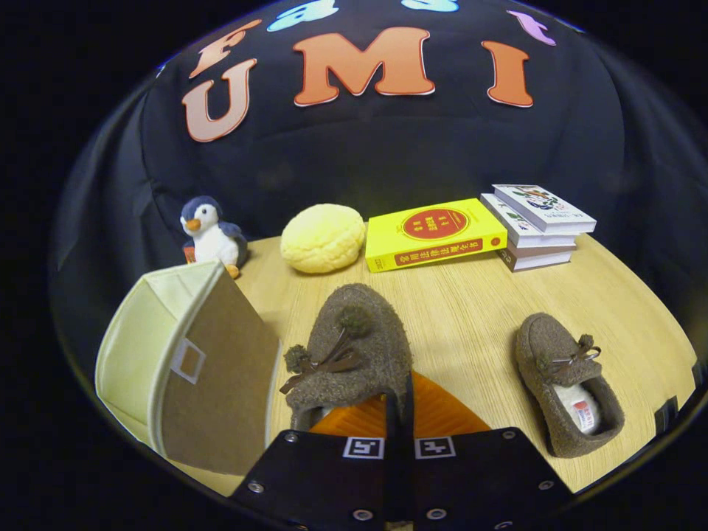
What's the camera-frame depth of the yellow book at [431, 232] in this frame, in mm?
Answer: It's about 430mm away.
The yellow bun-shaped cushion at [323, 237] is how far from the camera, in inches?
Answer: That's 16.1in.
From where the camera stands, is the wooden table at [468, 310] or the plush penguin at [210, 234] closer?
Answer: The wooden table is the nearer one.
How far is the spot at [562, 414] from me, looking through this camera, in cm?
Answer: The camera is 11.0cm from the spot at [562, 414].
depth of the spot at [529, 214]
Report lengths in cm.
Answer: It's about 38.4cm away.
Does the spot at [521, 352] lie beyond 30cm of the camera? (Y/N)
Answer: N
